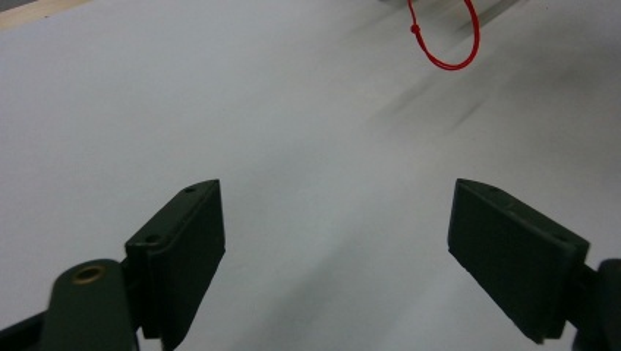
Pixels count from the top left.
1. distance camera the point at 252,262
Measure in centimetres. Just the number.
15.9
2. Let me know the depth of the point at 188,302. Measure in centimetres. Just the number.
7.2
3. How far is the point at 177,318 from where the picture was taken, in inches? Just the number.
2.7
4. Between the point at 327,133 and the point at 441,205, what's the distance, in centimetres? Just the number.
8.2
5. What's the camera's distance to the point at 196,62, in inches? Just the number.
10.1
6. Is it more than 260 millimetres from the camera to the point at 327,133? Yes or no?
No.
